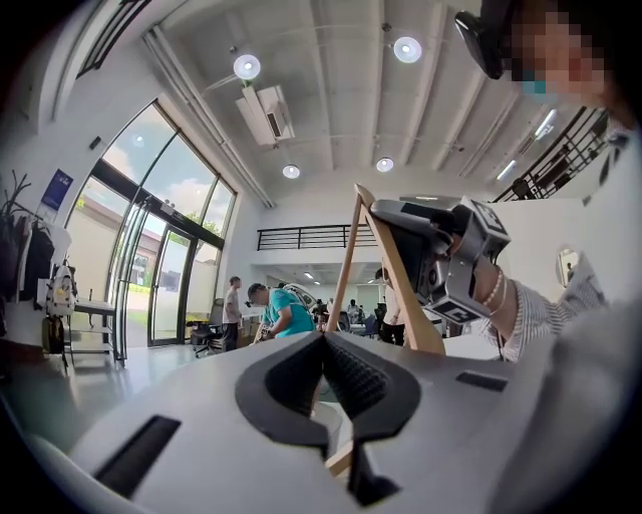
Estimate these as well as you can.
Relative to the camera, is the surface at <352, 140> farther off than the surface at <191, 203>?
Yes.

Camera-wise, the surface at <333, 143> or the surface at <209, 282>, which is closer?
The surface at <209, 282>.

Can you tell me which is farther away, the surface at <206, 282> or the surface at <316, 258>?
The surface at <316, 258>.

